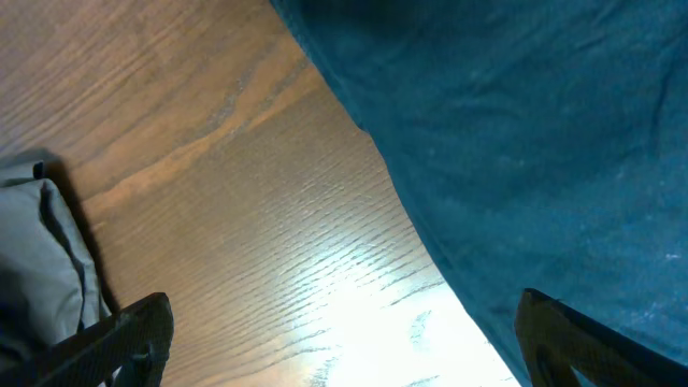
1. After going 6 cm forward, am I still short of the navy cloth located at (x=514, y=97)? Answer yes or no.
Yes
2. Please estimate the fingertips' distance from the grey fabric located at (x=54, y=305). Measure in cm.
32.1 cm in a straight line.
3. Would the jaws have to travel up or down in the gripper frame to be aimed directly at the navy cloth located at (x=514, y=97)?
The gripper should go up.
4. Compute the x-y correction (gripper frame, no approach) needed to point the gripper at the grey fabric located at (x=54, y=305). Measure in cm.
You'd move 24.5 cm left and 13.9 cm down.
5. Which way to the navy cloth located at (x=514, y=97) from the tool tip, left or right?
Right, no doubt.
